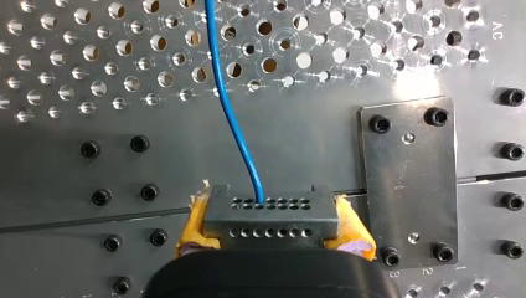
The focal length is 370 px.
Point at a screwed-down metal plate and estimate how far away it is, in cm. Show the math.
Position in the image: (410, 152)
Opposite edges: (406, 101), (417, 266)
Size in pixels = sqrt((417 - 406)^2 + (266 - 101)^2) = 165 px
Actual size ≈ 9.9 cm
Depth = focal length * actual size / size in pixels = 370 * 9.9 / 165 = 22.2 cm
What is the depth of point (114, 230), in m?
0.237
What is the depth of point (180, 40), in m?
0.210
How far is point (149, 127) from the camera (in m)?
0.222
